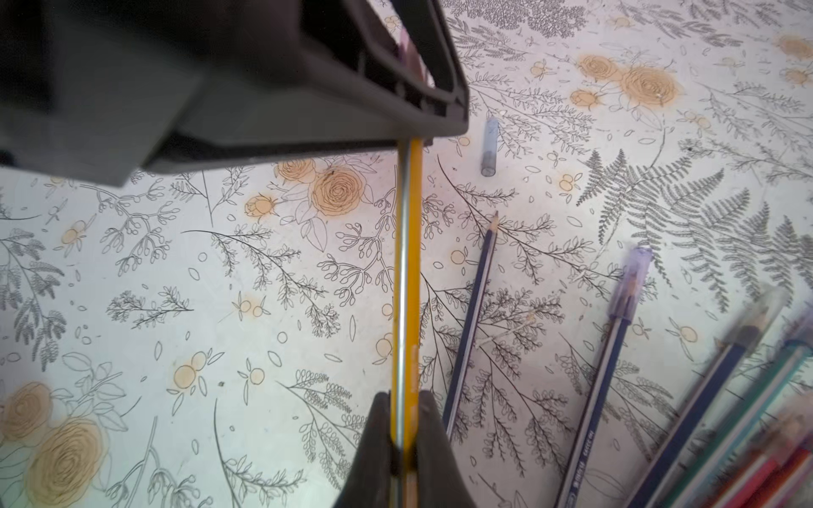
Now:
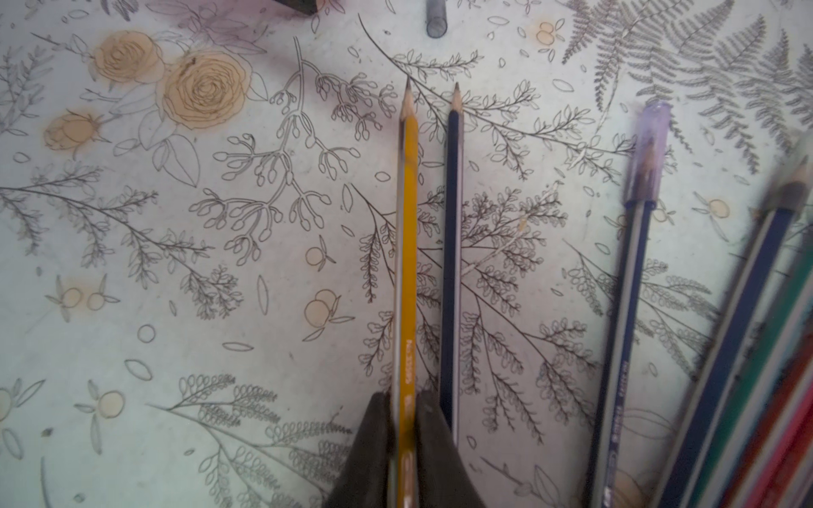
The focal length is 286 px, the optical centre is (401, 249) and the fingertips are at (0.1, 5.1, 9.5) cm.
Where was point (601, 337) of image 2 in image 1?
[578, 410]
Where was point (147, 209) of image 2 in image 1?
[293, 260]
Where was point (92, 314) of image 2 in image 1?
[254, 319]
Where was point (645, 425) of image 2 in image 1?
[603, 484]
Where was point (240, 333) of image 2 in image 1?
[335, 350]
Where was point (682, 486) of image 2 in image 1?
out of view
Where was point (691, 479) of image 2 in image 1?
out of view
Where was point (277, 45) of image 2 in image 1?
[384, 168]
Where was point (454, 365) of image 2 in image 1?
[468, 405]
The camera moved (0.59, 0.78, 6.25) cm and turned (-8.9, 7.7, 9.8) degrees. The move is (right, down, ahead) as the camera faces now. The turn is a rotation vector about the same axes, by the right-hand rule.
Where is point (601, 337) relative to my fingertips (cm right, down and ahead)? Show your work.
Match in image 1: (578, 410)
Lens distortion: small
With the camera's turn undone = (578, 410) rotated by (8.9, -7.7, -9.8) degrees = (538, 323)
Shift in x = 538 - 601 = -63 px
Pixels from centre = 538 - 401 = 137 px
Depth = (focal length * move right - pixels from centre * move ahead) / shift = (286 * 0.59 - 137 * 6.25) / (-63) = (168.74 - 856.25) / (-63) = -687.51 / (-63) = 10.9 cm
Right of the camera: about 7.6 cm
Down from the camera: about 3.1 cm
Offset = (right, down, depth) - fingertips = (7.6, 3.1, 10.9) - (0.1, 5.1, 9.5) = (7.5, -2.0, 1.4) cm
Between the fingers? no
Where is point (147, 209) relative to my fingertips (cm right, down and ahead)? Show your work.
Match in image 1: (293, 260)
Lens distortion: small
With the camera's turn undone = (293, 260) rotated by (8.9, -7.7, -9.8) degrees = (246, 238)
Shift in x = 246 - 147 = 99 px
Pixels from centre = 246 - 401 = -155 px
Depth = (focal length * move right - pixels from centre * move ahead) / shift = (286 * 0.59 - (-155) * 6.25) / 99 = (168.74 - (-968.75)) / 99 = 1137.49 / 99 = 11.5 cm
Right of the camera = (x - centre x) * depth / focal length = (147 - 401) * 11.5 / 286 = -10.2 cm
Down from the camera = (y - centre y) * depth / focal length = (209 - 249) * 11.5 / 286 = -1.6 cm
Offset = (right, down, depth) - fingertips = (-10.2, -1.6, 11.5) - (0.1, 5.1, 9.5) = (-10.3, -6.7, 2.0) cm
Between the fingers? no
